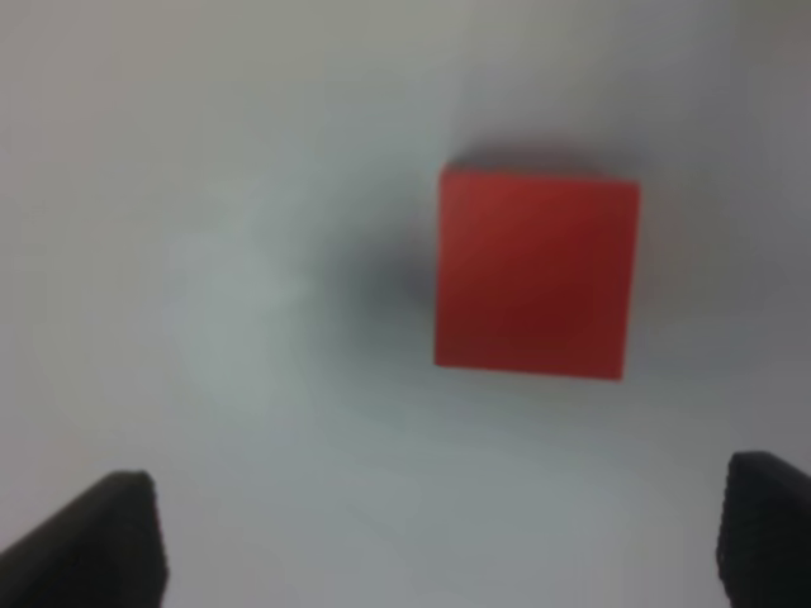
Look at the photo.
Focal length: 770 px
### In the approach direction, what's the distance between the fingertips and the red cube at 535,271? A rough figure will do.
4 cm.

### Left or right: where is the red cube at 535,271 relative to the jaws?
Right.

